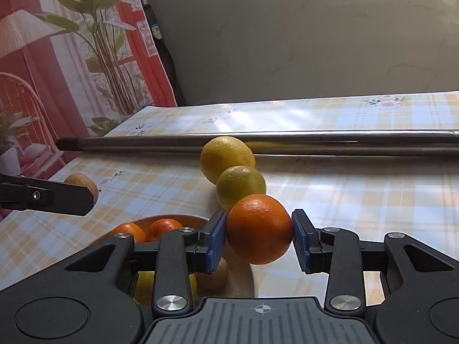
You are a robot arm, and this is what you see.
| the bowl depth (inches) | 7.7 |
| the long metal pole vs the orange located at 258,223 nearer | orange |
| the orange located at 258,223 measured width (inches) | 1.2 |
| direct distance the bowl located at 240,284–the long metal pole located at 368,143 (inches) | 7.5 |
